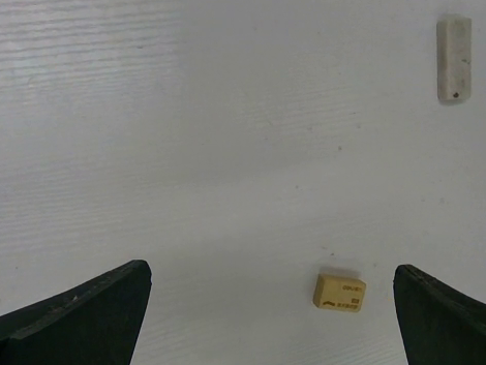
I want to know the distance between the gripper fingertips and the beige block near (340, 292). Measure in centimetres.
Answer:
roughly 14.0 centimeters
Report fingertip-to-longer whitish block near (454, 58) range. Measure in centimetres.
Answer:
roughly 21.9 centimeters
